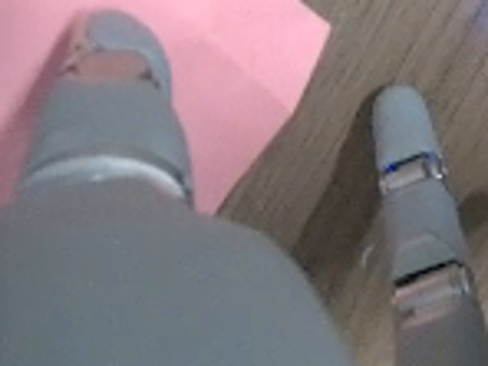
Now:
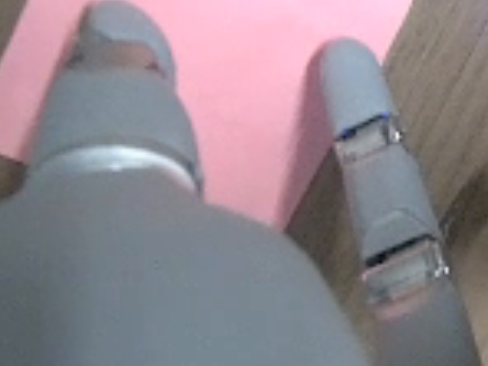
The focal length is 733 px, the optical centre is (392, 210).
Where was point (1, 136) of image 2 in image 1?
out of view
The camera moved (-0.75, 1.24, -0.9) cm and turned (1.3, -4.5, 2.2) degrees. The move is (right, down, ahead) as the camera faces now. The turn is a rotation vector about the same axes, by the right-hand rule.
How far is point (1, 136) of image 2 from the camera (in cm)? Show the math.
Match in image 1: out of view, so can't triangulate
Depth ~ 16.5 cm
